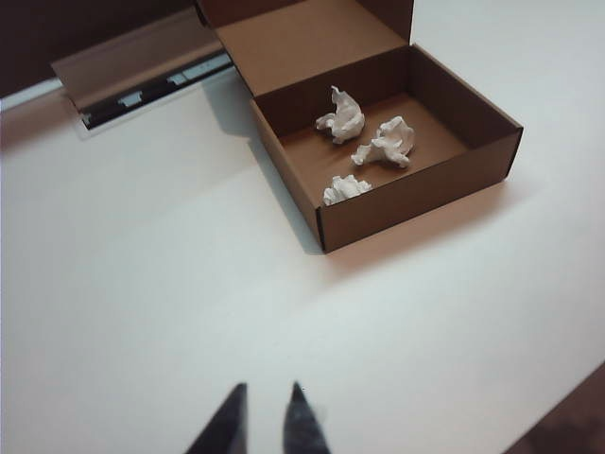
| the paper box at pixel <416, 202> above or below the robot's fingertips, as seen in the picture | above |
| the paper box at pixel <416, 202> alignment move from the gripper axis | 10cm to the right / 9cm down |
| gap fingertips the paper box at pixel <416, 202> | 33cm |
